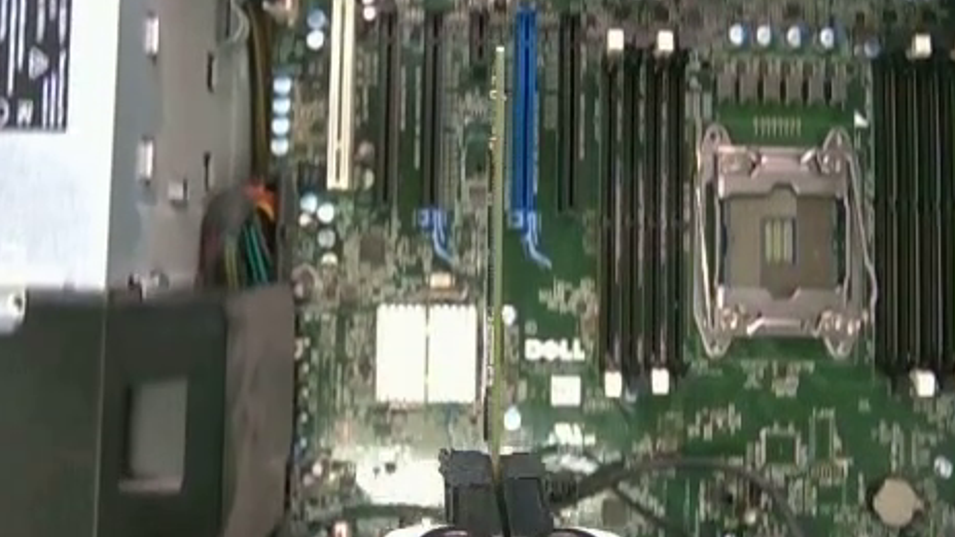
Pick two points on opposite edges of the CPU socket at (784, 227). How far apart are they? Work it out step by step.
Physical size: about 8.5 cm
Opposite edges: (784, 147), (784, 338)
Size in pixels = 338 - 147 = 191 px
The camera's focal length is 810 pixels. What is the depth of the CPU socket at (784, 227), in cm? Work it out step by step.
Distance from the camera = focal length * physical size / size in pixels = 810 * 8.5 / 191 = 36.0 cm
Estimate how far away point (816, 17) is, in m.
0.371
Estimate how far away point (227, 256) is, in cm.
29.6
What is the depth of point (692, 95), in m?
0.369
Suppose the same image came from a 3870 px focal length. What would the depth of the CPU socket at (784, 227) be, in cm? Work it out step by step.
Distance from the camera = focal length * physical size / size in pixels = 3870 * 8.5 / 191 = 172.2 cm
